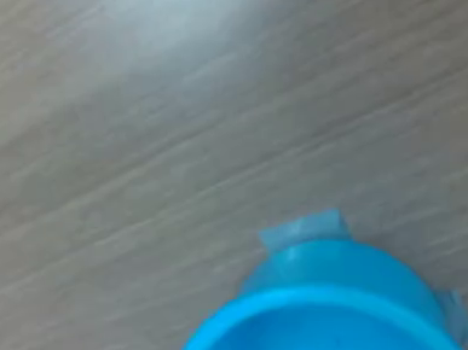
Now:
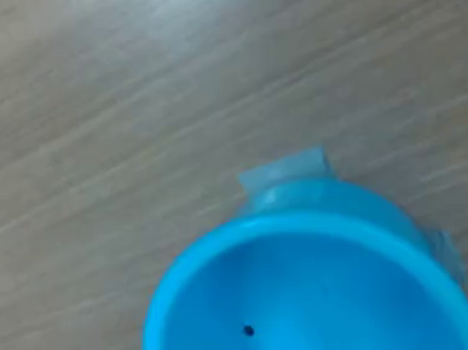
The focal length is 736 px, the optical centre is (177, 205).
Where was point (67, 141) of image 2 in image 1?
[96, 197]
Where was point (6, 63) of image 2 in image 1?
[41, 123]
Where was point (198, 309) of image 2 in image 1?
out of view
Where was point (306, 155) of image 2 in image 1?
[325, 216]
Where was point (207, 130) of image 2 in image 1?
[231, 191]
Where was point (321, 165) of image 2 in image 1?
[338, 227]
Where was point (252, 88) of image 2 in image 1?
[274, 153]
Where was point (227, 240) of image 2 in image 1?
[257, 309]
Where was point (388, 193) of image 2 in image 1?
[402, 254]
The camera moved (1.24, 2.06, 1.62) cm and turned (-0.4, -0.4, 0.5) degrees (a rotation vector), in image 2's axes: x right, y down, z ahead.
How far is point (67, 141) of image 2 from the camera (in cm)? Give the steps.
In image 1: (96, 197)
Lens distortion: small
Corrected for the turn = (96, 197) rotated by (0.4, 0.4, -0.5) degrees = (101, 193)
Parallax in y = 193 - 141 = 52 px
Pixels from centre = 193 - 205 = -12 px
Depth = (focal length * move down - pixels from centre * move ahead) / parallax = (736 * 2.06 - (-12) * 1.62) / 52 = (1516.16 - (-19.44)) / 52 = 1535.6 / 52 = 29.5 cm
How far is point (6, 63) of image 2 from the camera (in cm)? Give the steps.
In image 1: (41, 123)
Lens distortion: small
Corrected for the turn = (41, 123) rotated by (0.4, 0.4, -0.5) degrees = (45, 119)
Parallax in y = 119 - 63 = 56 px
Pixels from centre = 119 - 205 = -86 px
Depth = (focal length * move down - pixels from centre * move ahead) / parallax = (736 * 2.06 - (-86) * 1.62) / 56 = (1516.16 - (-139.32)) / 56 = 1655.48 / 56 = 29.6 cm
